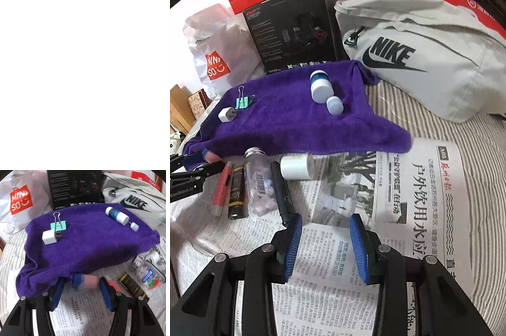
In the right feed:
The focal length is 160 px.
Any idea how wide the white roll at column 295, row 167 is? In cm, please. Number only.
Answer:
3.8
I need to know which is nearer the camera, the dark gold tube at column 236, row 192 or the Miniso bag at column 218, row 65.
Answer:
dark gold tube
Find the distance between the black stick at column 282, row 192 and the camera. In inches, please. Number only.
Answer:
6.4
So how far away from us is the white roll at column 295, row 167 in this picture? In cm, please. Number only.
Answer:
16.7
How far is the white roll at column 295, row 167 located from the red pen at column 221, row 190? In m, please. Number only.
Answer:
0.123
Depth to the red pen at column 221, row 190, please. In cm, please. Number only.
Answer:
19.2
